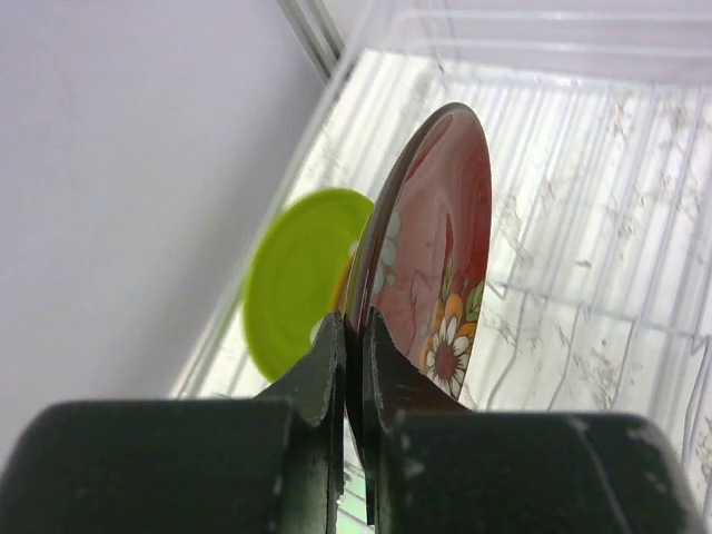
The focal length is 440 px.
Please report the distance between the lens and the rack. 0.321 meters
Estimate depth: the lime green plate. 0.290 meters
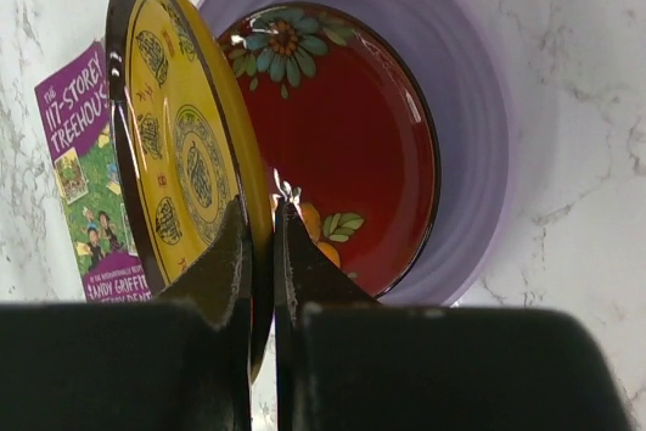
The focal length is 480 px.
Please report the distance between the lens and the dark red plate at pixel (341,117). 0.232 meters
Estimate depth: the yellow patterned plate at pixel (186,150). 0.194 meters
